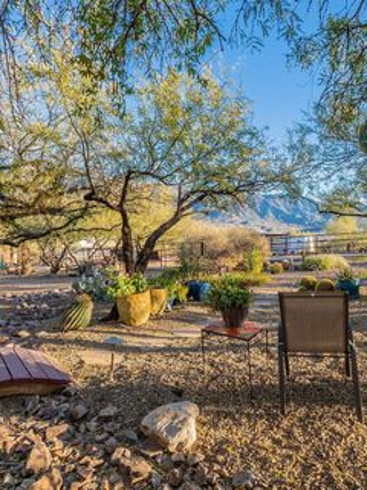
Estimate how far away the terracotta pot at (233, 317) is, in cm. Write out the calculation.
Edge pixels: (221, 314), (247, 314)
Real span ≈ 28.2 cm
Span in pixels = 247 − 221 = 26 px
Focal length ≈ 360 px
Depth = focal length × real span ÷ span in pixels = 360 × 28.2 ÷ 26 = 390.5 cm
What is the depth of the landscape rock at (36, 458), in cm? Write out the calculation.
Edge pixels: (35, 438), (35, 474)
Real span ≈ 19.9 cm
Span in pixels = 474 − 438 = 36 px
Depth = focal length × real span ÷ span in pixels = 360 × 19.9 ÷ 36 = 199.0 cm
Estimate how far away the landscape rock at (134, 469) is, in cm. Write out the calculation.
Edge pixels: (125, 458), (141, 482)
Real span ≈ 15.9 cm
Span in pixels = √((141 − 125)² + (482 − 458)²) = 29 px
Depth = focal length × real span ÷ span in pixels = 360 × 15.9 ÷ 29 = 197.4 cm
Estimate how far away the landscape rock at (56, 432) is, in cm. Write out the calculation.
Edge pixels: (45, 438), (72, 427)
Real span ≈ 19.0 cm
Span in pixels = √((72 − 45)² + (438 − 427)²) = 29 px
Depth = focal length × real span ÷ span in pixels = 360 × 19.0 ÷ 29 = 235.9 cm
